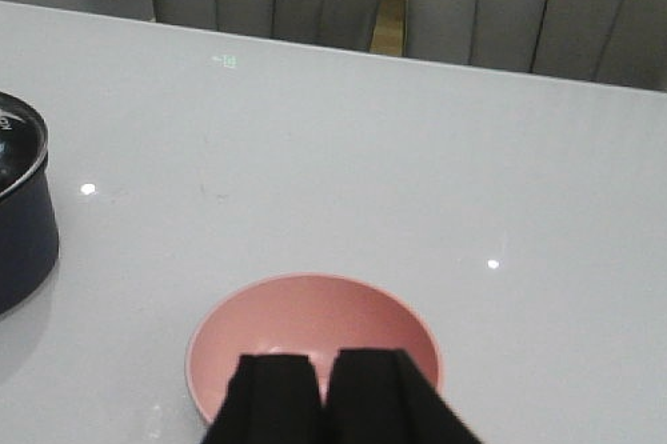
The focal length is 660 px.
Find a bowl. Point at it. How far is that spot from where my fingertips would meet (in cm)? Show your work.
Where the fingertips would meet: pixel (325, 402), depth ≈ 11.7 cm
Bowl: pixel (307, 314), depth ≈ 40.6 cm
Forward = object depth - fingertip depth = 40.6 - 11.7 = 28.9 cm
Right of the fingertips ≈ -0.3 cm
Down from the fingertips ≈ 2.5 cm
Straight-line distance = √(forward² + right² + down²) = √(28.9² + (-0.3)² + 2.5²) = 29.0 cm
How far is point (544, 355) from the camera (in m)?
0.435
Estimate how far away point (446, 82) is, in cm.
81.0
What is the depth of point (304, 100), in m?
0.754
